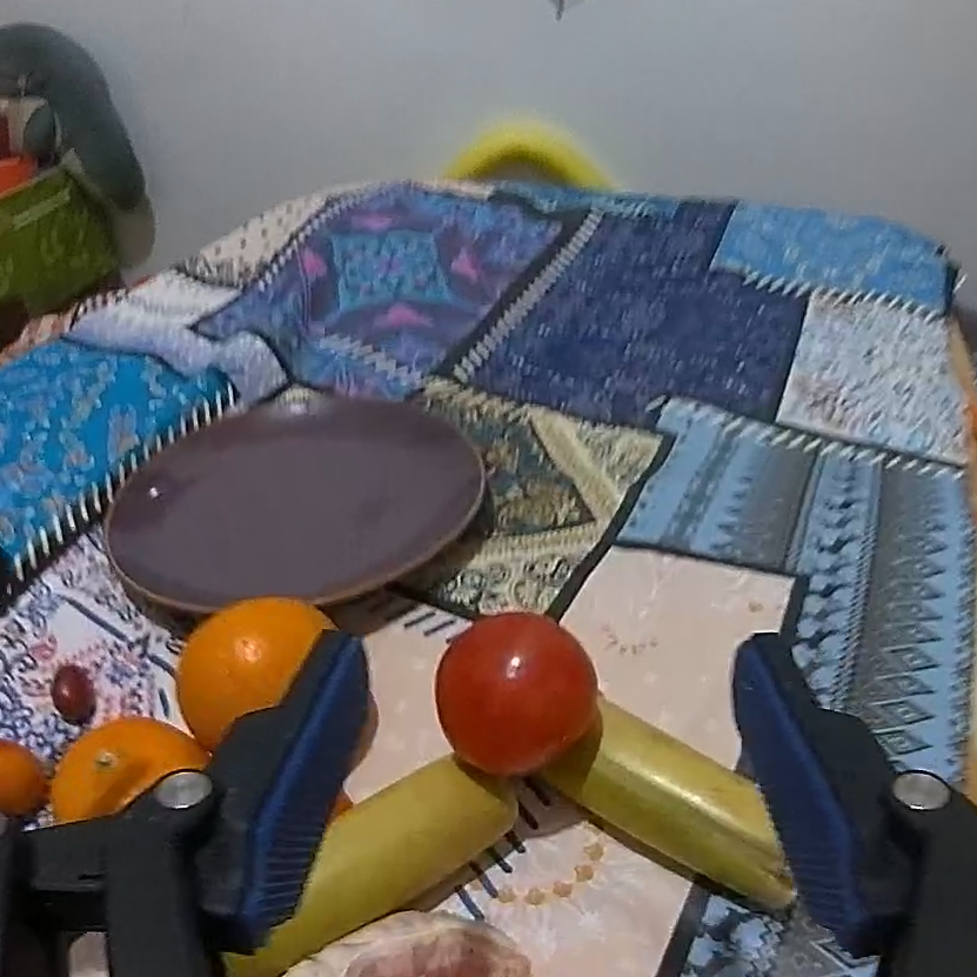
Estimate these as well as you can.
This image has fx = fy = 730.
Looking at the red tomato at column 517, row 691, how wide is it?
4.7 centimetres

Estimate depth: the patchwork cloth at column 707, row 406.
44.0 centimetres

